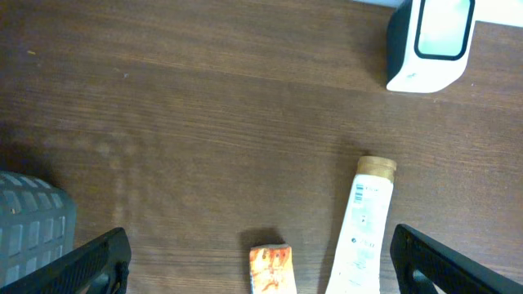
Q: If the hand keeps moving straight where it points, how far until the fingertips are level with the white tube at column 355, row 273 in inches? Digits only.
A: 6.4
Q: need to line the fingers up with the white tube, which way, left or right?
A: right
Q: In the hand cam, gripper up or down to aim squarely at the white tube?
A: down
